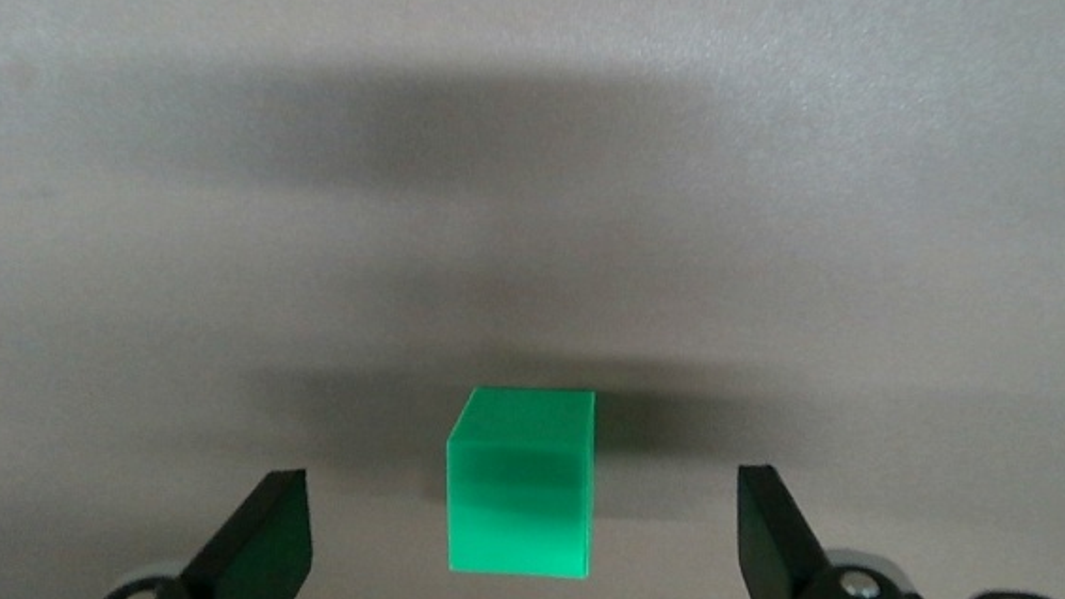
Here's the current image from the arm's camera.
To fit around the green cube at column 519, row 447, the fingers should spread 0.036 metres.
